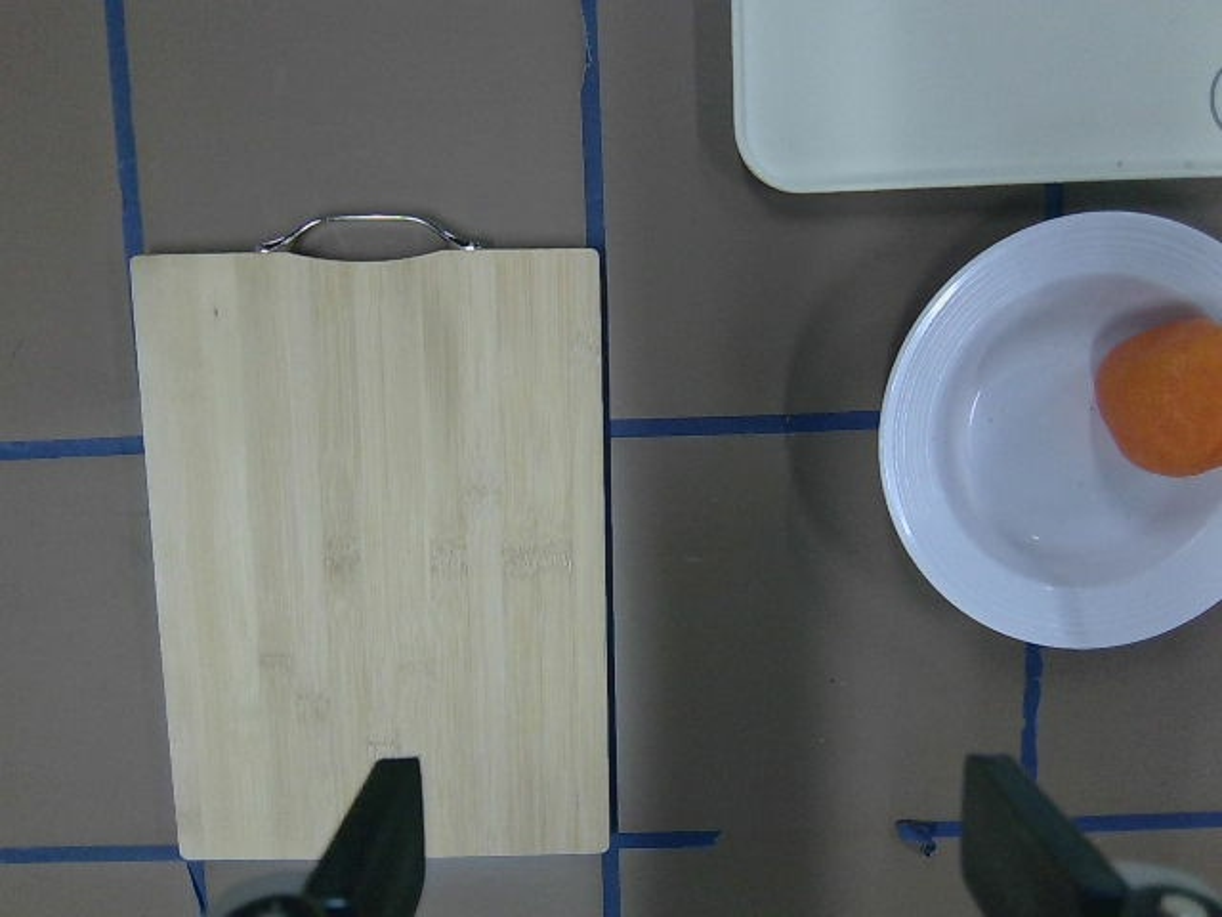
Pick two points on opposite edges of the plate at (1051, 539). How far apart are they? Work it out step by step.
Actual size ≈ 21.8 cm
Opposite edges: (1051, 220), (1051, 644)
Apparent size = 644 - 220 = 424 px
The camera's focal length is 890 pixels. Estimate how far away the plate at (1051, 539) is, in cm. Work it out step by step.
Depth = focal length * actual size / apparent size = 890 * 21.8 / 424 = 45.8 cm
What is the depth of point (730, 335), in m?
0.47
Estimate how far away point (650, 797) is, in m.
0.51
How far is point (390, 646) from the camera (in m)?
0.48
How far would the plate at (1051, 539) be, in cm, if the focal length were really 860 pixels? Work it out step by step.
Depth = focal length * actual size / apparent size = 860 * 21.8 / 424 = 44.2 cm
